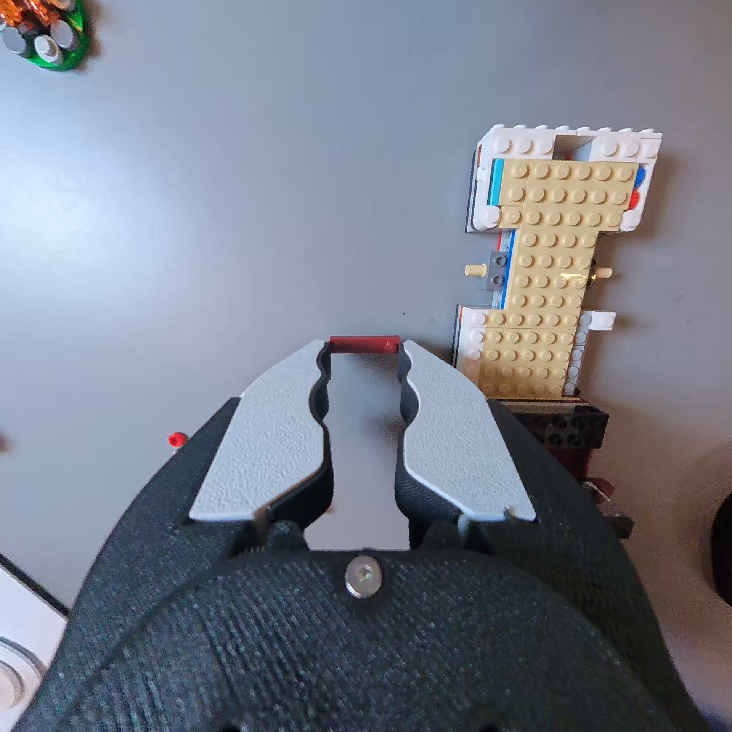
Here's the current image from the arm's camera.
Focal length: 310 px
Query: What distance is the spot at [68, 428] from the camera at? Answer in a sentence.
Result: Measured from the camera, the spot at [68, 428] is 165mm away.
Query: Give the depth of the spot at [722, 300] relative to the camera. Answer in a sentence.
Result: The camera sees the spot at [722, 300] at a depth of 152mm.
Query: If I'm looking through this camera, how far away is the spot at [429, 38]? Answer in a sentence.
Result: The spot at [429, 38] has a depth from the camera of 120mm.
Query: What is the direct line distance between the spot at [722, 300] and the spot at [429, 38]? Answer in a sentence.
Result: The distance from the spot at [722, 300] to the spot at [429, 38] is 182mm.
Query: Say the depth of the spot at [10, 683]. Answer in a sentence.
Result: The spot at [10, 683] is at a depth of 205mm.
